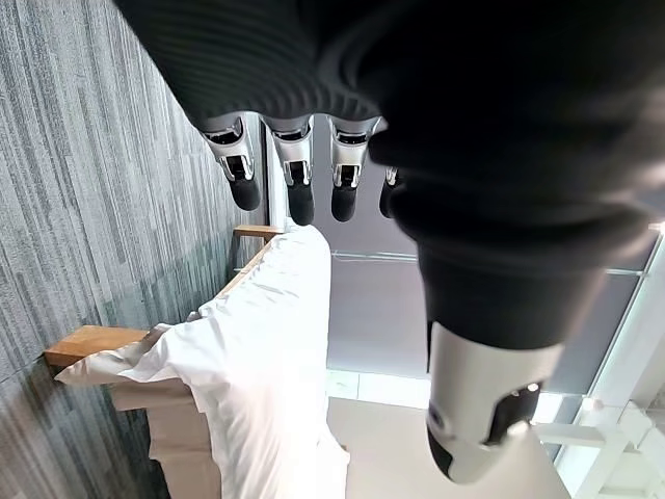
1. Distance from camera to point (384, 383): does it exceed 300 cm? Return a boolean.
False
2. How far is point (44, 343) from where the picture was taken? A rough figure will do.
The z-distance from the camera to point (44, 343) is 65 cm.
3. So how far away from us is point (303, 79) in this picture? A rough figure will do.
The range from the camera to point (303, 79) is 7 cm.
4. How far is point (200, 473) to point (184, 424)? A rough figure will do.
The 3D distance between point (200, 473) and point (184, 424) comes to 13 cm.
5. Next: point (76, 208) or point (164, 189), which is closer to the camera?
Comparing how far point (76, 208) and point (164, 189) are from the camera, the nearer is point (76, 208).
6. Estimate the distance between the camera and point (200, 473). A rough figure will do.
The camera is separated from point (200, 473) by 70 cm.
7. depth of point (184, 424)
A rough figure will do.
In this image, the depth of point (184, 424) is roughly 66 cm.
